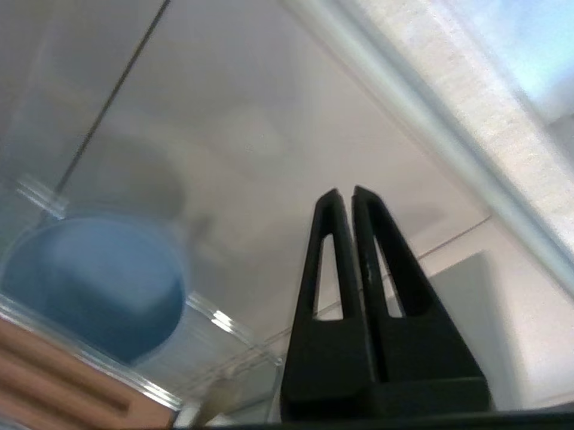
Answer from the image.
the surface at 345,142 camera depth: 35.0 cm
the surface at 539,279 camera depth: 37.6 cm
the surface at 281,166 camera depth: 38.8 cm
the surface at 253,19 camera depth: 30.9 cm
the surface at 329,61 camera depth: 31.2 cm
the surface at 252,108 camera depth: 35.9 cm
